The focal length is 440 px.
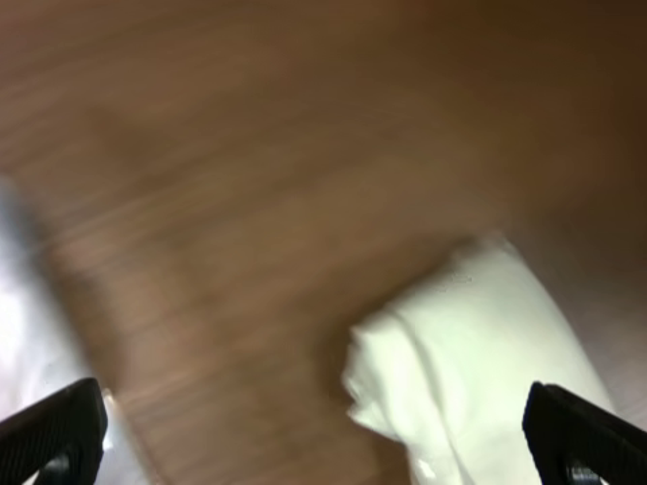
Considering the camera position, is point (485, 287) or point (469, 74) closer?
point (485, 287)

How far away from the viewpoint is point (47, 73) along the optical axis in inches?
14.16

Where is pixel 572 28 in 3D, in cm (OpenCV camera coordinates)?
(21.5, -18.5, 37.3)

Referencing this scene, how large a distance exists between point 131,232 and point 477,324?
0.901ft

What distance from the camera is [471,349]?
309mm

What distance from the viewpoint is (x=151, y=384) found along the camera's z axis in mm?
337

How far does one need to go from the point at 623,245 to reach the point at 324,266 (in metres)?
0.246

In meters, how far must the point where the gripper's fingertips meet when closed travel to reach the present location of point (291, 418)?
0.263

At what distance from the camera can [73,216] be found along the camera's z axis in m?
0.349

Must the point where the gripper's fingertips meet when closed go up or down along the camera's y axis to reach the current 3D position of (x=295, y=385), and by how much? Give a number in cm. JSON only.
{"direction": "down", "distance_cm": 7.7}

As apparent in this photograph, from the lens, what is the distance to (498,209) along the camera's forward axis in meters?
0.356

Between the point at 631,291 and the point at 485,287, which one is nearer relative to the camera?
the point at 485,287

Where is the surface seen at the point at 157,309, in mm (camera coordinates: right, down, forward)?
(-130, 52, 343)

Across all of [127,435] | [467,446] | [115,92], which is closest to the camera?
[467,446]

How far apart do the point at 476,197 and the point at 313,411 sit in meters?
0.214

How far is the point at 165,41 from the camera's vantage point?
14.33 inches

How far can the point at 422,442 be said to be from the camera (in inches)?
12.11

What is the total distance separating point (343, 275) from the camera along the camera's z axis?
348 mm

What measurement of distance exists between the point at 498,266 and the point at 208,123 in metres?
0.256

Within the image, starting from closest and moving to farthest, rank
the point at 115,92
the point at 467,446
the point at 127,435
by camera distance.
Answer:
1. the point at 467,446
2. the point at 127,435
3. the point at 115,92

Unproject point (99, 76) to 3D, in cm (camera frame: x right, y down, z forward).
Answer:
(-18.6, -13.8, 36.0)

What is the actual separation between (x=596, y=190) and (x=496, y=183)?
0.276ft

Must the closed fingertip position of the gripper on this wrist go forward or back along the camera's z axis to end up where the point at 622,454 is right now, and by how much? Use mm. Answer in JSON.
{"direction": "back", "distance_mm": 28}

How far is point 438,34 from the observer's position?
1.212 ft

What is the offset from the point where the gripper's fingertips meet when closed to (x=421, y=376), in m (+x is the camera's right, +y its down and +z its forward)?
(0.068, 0.059, 0.210)

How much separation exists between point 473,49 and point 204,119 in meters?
0.235
